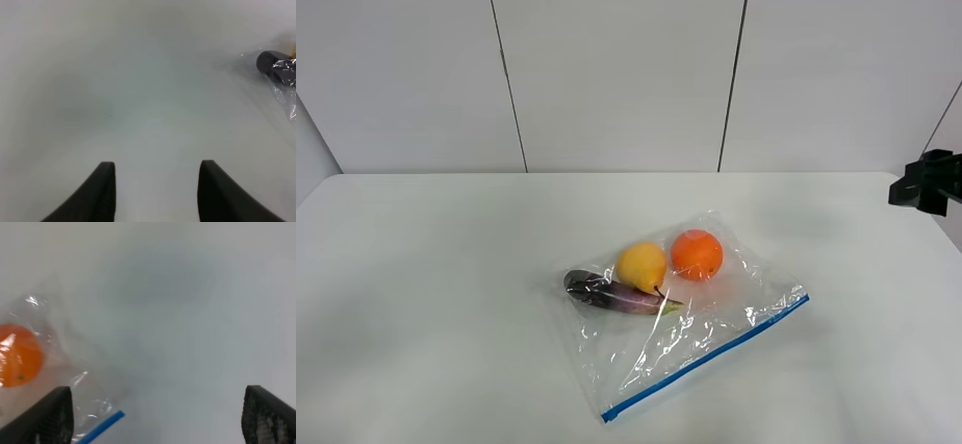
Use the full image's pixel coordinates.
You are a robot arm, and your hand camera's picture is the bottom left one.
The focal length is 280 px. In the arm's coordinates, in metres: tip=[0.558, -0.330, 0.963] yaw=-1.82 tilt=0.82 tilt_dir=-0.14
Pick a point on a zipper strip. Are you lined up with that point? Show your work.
Zipper strip: pixel (104, 425)
Where the gripper would land if lowered straight down: (172, 439)
Error right in the picture ≈ -0.079 m
Error up in the picture ≈ 0.016 m
Picture right, in the arm's axes = (cos(yaw), sin(yaw)) = (cos(-1.82), sin(-1.82)) = (-0.247, -0.969)
Picture up, in the arm's axes = (-sin(yaw), cos(yaw)) = (0.969, -0.247)
Move = error right × picture right + error up × picture up = -0.079 × (-0.247, -0.969) + 0.016 × (0.969, -0.247) = (0.035, 0.073) m
New position = tip + move = (0.558, -0.330) + (0.035, 0.073) = (0.593, -0.257) m
Distance to move = √(0.035² + 0.073²) = 0.081 m
Lined up (within 0.02 m)? 0.081 ≥ 0.02, so no
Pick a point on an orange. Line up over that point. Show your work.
Orange: pixel (18, 355)
Where the gripper would land if lowered straight down: (172, 439)
Error right in the picture ≈ -0.179 m
Error up in the picture ≈ 0.094 m
Picture right, in the arm's axes = (cos(yaw), sin(yaw)) = (cos(-1.82), sin(-1.82)) = (-0.247, -0.969)
Picture up, in the arm's axes = (-sin(yaw), cos(yaw)) = (0.969, -0.247)
Move = error right × picture right + error up × picture up = -0.179 × (-0.247, -0.969) + 0.094 × (0.969, -0.247) = (0.135, 0.150) m
New position = tip + move = (0.558, -0.330) + (0.135, 0.150) = (0.693, -0.180) m
Distance to move = √(0.135² + 0.150²) = 0.202 m
Lined up already (within 0.02 m)? 0.202 ≥ 0.02, so no
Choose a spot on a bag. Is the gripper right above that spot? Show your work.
Bag: pixel (65, 370)
Where the gripper would land if lowered straight down: (172, 439)
Error right in the picture ≈ -0.134 m
Error up in the picture ≈ 0.085 m
Picture right, in the arm's axes = (cos(yaw), sin(yaw)) = (cos(-1.82), sin(-1.82)) = (-0.247, -0.969)
Picture up, in the arm's axes = (-sin(yaw), cos(yaw)) = (0.969, -0.247)
Move = error right × picture right + error up × picture up = -0.134 × (-0.247, -0.969) + 0.085 × (0.969, -0.247) = (0.115, 0.109) m
New position = tip + move = (0.558, -0.330) + (0.115, 0.109) = (0.673, -0.221) m
Distance to move = √(0.115² + 0.109²) = 0.158 m
Lined up (within 0.02 m)? 0.158 ≥ 0.02, so no
